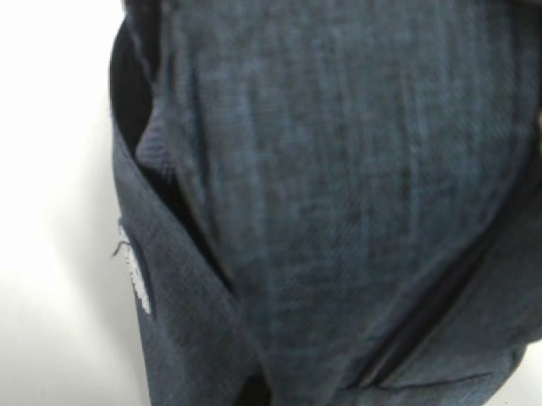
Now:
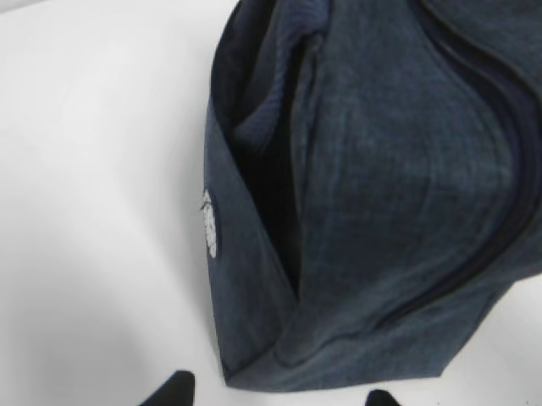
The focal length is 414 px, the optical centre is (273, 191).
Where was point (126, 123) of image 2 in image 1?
[10, 168]
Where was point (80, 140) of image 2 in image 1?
out of view
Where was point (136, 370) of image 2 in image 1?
out of view
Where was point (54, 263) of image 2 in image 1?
out of view
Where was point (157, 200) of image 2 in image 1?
[53, 265]
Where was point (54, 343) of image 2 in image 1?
out of view
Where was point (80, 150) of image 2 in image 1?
out of view
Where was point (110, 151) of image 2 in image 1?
out of view
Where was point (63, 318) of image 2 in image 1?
out of view
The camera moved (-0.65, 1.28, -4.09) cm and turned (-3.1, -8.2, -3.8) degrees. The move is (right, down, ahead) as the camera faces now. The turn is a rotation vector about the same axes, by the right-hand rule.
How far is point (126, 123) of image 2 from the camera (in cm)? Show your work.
Match in image 1: (10, 168)
Lens distortion: small
Without the rotation = (10, 168) rotated by (3.1, 8.2, 3.8) degrees = (88, 134)
Disparity in x = 88 - 126 = -38 px
Pixels from centre = 88 - 273 = -185 px
Depth = (focal length * move right - pixels from centre * move ahead) / disparity = (414 * (-0.65) - (-185) * (-4.09)) / (-38) = (-269.1 - 756.65) / (-38) = -1025.75 / (-38) = 27.0 cm
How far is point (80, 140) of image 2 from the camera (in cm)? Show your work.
Match in image 1: out of view, so can't triangulate
Depth by eye ~ 27.1 cm
